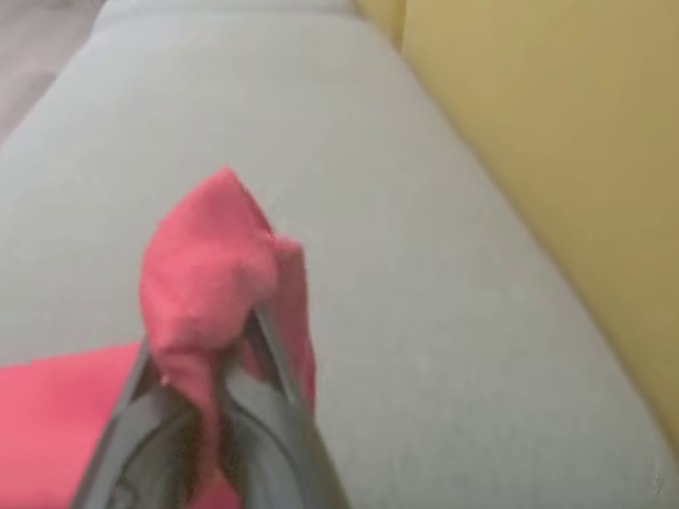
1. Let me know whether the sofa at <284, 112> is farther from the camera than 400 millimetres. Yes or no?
yes
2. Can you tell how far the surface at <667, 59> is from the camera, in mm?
I'd say 518 millimetres.
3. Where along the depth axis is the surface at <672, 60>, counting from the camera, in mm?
Close to 513 millimetres.
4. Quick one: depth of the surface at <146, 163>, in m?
Somewhere near 0.611 metres.
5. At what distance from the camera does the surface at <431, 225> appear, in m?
The surface at <431, 225> sits about 0.577 metres away.
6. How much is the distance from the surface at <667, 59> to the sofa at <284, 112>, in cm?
Best guess: 38.1 centimetres.
